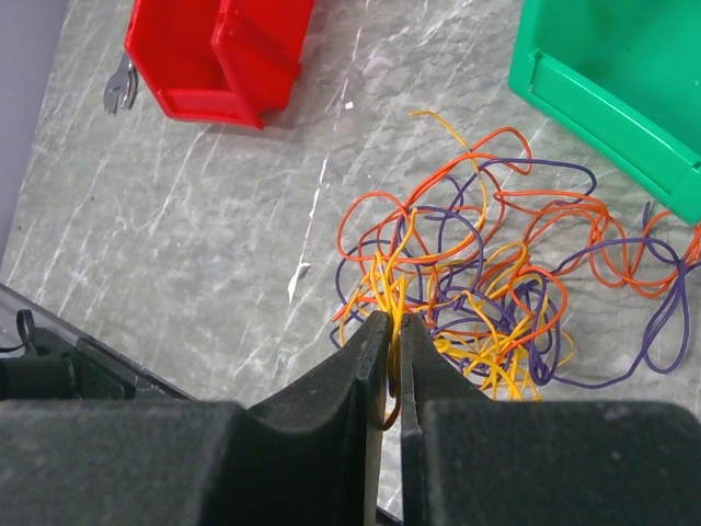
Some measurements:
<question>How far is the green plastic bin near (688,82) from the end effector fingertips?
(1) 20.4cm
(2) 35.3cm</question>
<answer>1</answer>
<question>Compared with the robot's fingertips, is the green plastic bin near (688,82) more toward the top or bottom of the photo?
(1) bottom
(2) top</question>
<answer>2</answer>
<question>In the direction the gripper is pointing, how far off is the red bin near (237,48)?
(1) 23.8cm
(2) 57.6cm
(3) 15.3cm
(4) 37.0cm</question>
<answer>1</answer>
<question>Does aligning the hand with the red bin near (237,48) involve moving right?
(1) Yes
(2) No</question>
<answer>2</answer>
